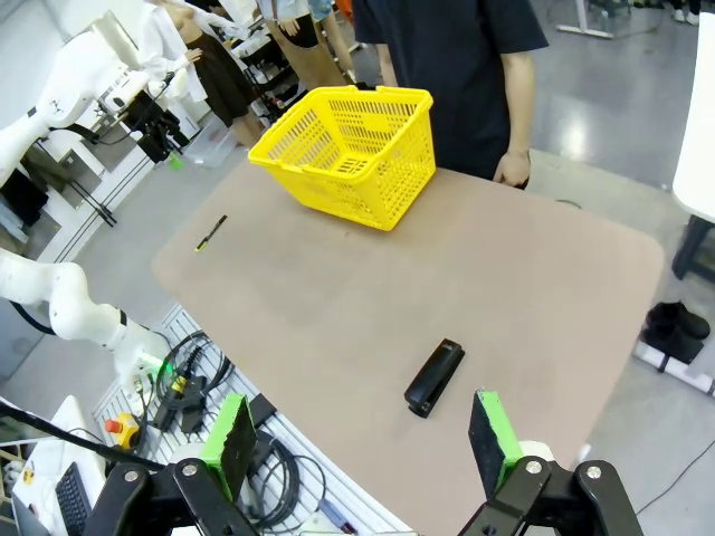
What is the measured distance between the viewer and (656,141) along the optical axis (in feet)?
5.746

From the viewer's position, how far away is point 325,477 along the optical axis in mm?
721

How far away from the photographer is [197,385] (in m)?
0.961

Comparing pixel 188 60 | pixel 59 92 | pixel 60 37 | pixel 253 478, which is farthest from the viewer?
pixel 60 37

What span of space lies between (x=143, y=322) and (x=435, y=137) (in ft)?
7.864

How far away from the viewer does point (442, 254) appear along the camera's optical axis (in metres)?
0.723

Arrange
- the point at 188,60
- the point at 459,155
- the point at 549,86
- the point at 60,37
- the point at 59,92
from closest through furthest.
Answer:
the point at 59,92 → the point at 459,155 → the point at 188,60 → the point at 549,86 → the point at 60,37

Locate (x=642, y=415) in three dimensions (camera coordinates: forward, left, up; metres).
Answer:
(1.118, -1.007, -0.478)

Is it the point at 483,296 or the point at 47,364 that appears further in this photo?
the point at 47,364

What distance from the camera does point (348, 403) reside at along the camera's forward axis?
635mm

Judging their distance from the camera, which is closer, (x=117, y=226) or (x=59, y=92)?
(x=59, y=92)

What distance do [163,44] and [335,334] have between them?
2250 mm

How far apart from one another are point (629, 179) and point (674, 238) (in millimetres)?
425

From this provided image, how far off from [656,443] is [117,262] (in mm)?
3941

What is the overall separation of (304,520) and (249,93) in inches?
102.66

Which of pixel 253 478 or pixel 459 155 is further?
pixel 459 155

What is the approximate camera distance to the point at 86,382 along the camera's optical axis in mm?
2471

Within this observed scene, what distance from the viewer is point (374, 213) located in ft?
2.420

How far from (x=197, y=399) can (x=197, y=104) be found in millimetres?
4283

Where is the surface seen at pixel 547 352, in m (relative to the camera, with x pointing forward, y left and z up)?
(0.547, -0.282, -0.106)

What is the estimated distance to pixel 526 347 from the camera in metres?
0.566

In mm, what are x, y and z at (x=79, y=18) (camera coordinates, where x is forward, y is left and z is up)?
(2885, 2953, 2792)

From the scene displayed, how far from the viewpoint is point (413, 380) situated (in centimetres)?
57.4
